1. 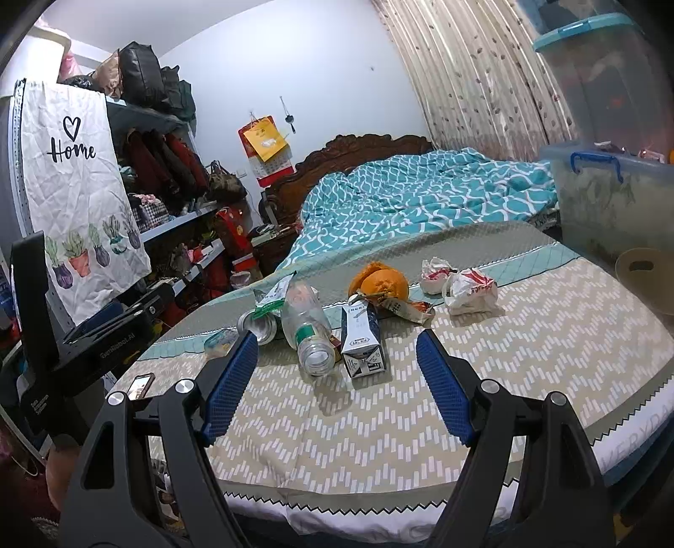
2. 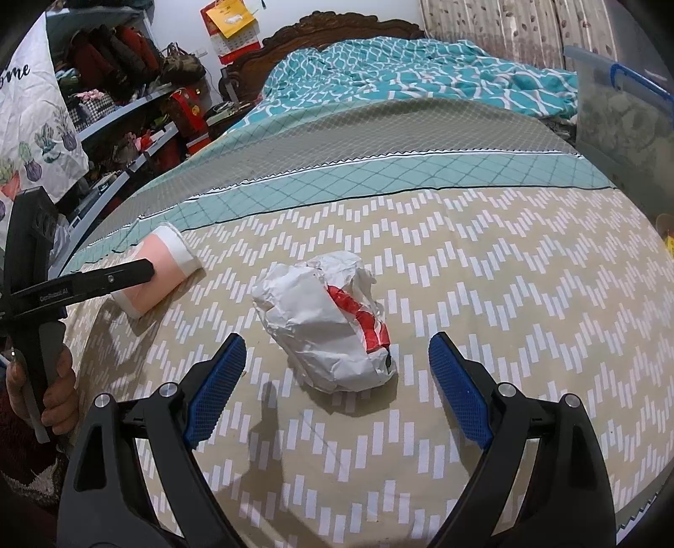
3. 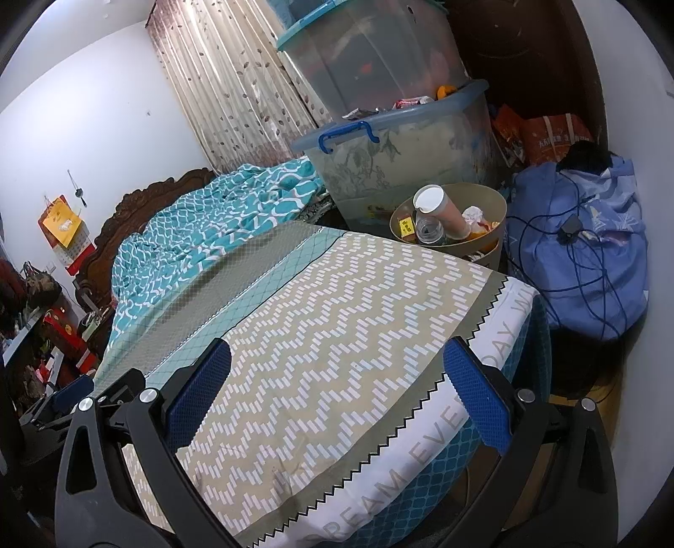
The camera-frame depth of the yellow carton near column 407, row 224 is 0.42 meters.
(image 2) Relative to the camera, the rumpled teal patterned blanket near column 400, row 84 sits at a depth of 0.53 meters.
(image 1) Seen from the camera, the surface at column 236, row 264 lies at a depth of 2.18 meters.
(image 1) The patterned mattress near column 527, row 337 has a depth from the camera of 0.25 meters.
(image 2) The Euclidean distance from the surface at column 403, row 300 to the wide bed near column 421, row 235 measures 0.06 meters.
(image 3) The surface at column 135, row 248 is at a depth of 1.61 meters.
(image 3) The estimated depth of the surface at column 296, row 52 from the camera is 0.48 meters.
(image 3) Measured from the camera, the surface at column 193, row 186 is 2.17 meters away.
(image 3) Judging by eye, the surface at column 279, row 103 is 1.33 meters from the camera.
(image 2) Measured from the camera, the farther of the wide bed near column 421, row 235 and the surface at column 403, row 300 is the wide bed near column 421, row 235.
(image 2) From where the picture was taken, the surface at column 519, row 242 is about 0.15 meters away.
